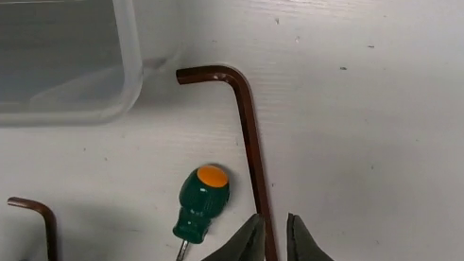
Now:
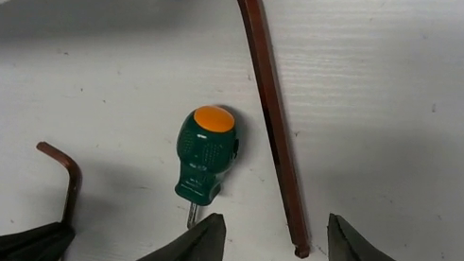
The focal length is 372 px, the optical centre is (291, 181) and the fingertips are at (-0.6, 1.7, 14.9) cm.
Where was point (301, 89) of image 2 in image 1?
[278, 152]
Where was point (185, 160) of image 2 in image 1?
[187, 208]
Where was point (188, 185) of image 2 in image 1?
[185, 227]
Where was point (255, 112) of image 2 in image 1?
[240, 168]
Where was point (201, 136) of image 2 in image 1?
[203, 190]
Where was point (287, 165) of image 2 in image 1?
[266, 208]
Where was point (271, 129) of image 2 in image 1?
[255, 182]
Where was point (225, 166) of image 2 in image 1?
[219, 212]
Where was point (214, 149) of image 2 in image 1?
[211, 200]
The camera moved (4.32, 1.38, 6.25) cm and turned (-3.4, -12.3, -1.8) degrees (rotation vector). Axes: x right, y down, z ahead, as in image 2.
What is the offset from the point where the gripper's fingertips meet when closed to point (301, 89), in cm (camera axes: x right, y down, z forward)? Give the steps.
In image 1: (278, 152)
Lens distortion: small
Corrected for the turn = (278, 152) rotated by (3.4, 12.3, 1.8) degrees = (360, 130)
Parallax in x = 360 − 301 = 59 px
Pixels from centre = 360 − 291 = 69 px
Depth = (focal length × move right − pixels from centre × move ahead) ÷ parallax = (372 × 4.32 − 69 × 6.25) ÷ 59 = (1607.04 − 431.25) ÷ 59 = 1175.79 ÷ 59 = 19.9 cm
Right of the camera = (x − centre x) × depth ÷ focal length = (301 − 291) × 19.9 ÷ 372 = 0.5 cm
Down from the camera = (y − centre y) × depth ÷ focal length = (89 − 181) × 19.9 ÷ 372 = -4.9 cm
From the fingertips = (right, down, depth) − fingertips = (0.5, -4.9, 19.9) − (-0.6, 1.7, 14.9) = (1.1, -6.6, 5.0) cm
If I closed now, would that point be between the fingertips? no
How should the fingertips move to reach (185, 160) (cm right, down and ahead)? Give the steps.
In image 1: (187, 208)
Lens distortion: small
Corrected for the turn = (187, 208) rotated by (3.4, 12.3, 1.8) degrees = (269, 183)
Parallax in x = 269 − 185 = 84 px
Pixels from centre = 269 − 291 = -22 px
Depth = (focal length × move right − pixels from centre × move ahead) ÷ parallax = (372 × 4.32 − (-22) × 6.25) ÷ 84 = (1607.04 − (-137.5)) ÷ 84 = 1744.54 ÷ 84 = 20.8 cm
Right of the camera = (x − centre x) × depth ÷ focal length = (185 − 291) × 20.8 ÷ 372 = -5.9 cm
Down from the camera = (y − centre y) × depth ÷ focal length = (160 − 181) × 20.8 ÷ 372 = -1.2 cm
From the fingertips = (right, down, depth) − fingertips = (-5.9, -1.2, 20.8) − (-0.6, 1.7, 14.9) = (-5.3, -2.9, 5.9) cm
If I closed now, would that point be between the fingertips? no
